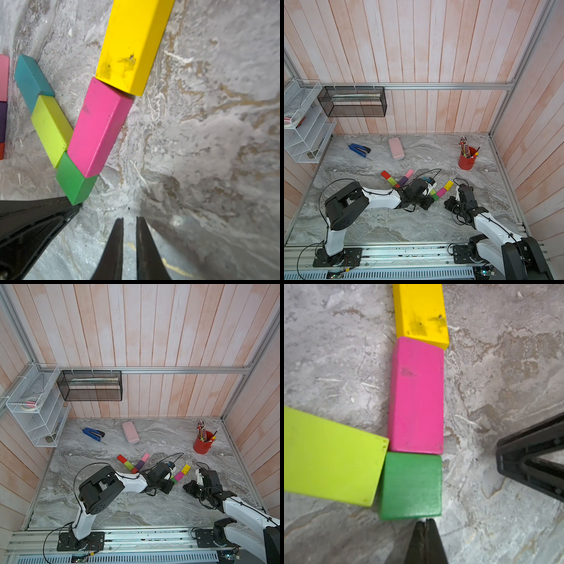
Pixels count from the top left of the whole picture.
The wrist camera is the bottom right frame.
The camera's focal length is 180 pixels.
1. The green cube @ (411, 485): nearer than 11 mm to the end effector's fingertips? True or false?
False.
